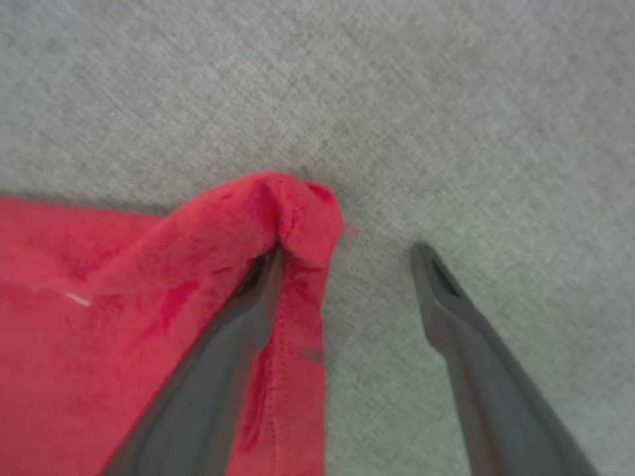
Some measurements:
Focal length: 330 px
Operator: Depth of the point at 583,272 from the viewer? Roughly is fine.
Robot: The photo places the point at 583,272 at a depth of 10 cm.
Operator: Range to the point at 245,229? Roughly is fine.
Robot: From the lens, the point at 245,229 is about 9 cm away.
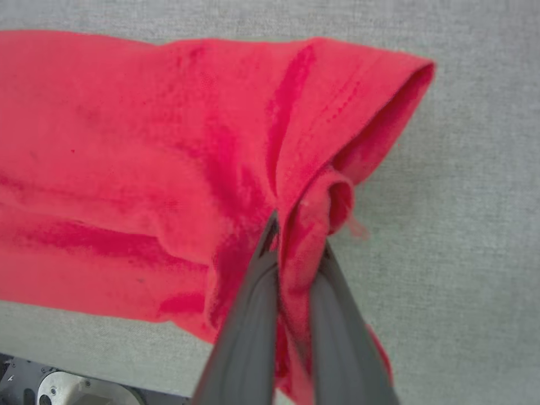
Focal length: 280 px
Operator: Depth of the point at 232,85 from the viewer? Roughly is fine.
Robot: The photo places the point at 232,85 at a depth of 13 cm.
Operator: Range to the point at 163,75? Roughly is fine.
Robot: From the lens, the point at 163,75 is about 13 cm away.
